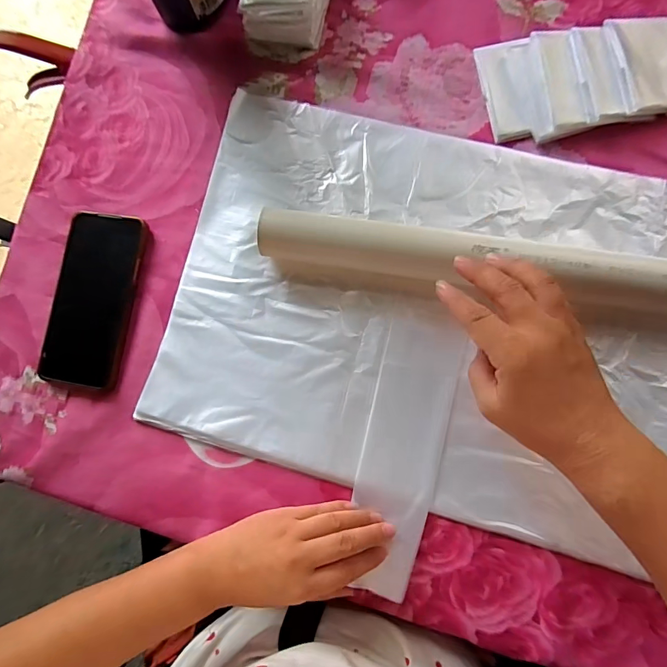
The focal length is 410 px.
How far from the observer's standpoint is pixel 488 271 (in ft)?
0.918

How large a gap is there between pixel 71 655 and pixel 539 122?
52.8 centimetres

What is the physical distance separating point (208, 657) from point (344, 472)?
20.8 centimetres

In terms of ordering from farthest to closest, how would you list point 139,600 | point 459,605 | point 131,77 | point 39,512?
point 39,512, point 131,77, point 459,605, point 139,600

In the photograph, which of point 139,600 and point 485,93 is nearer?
point 139,600

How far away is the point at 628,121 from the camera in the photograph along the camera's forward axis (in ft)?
1.208

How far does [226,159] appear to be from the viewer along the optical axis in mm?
395

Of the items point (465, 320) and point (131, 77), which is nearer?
point (465, 320)

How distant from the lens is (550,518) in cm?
31.1

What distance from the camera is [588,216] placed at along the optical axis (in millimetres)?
356

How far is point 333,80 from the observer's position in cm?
40.3

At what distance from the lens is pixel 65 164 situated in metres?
0.419

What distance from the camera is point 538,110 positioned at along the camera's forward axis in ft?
1.214

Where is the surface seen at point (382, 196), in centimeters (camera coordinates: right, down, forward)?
(4.1, -11.4, 37.2)

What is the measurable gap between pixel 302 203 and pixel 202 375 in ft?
0.576

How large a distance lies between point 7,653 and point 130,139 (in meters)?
0.426

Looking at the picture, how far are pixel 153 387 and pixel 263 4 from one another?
1.144ft

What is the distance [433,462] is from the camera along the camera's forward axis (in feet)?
1.069

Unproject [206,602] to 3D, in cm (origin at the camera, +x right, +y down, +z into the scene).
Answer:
(-9.3, 19.7, 27.5)

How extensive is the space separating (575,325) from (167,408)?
0.317m

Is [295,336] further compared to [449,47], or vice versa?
[449,47]

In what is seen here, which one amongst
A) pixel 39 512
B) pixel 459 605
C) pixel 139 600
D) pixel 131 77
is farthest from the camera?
pixel 39 512

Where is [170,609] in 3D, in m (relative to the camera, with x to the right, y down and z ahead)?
(-0.117, 0.199, 0.269)
